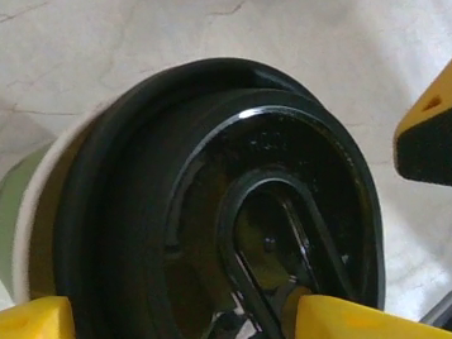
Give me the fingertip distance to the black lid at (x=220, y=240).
18 millimetres.
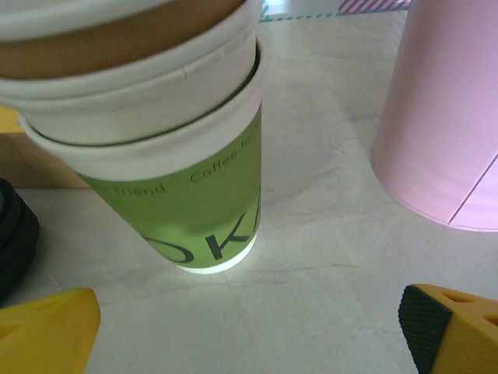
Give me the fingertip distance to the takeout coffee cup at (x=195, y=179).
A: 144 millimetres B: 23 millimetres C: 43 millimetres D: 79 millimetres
C: 43 millimetres
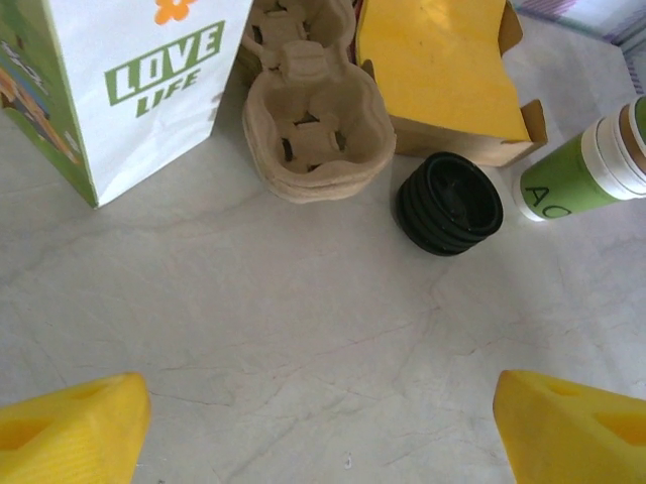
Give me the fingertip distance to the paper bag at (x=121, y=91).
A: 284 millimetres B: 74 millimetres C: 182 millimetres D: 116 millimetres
C: 182 millimetres
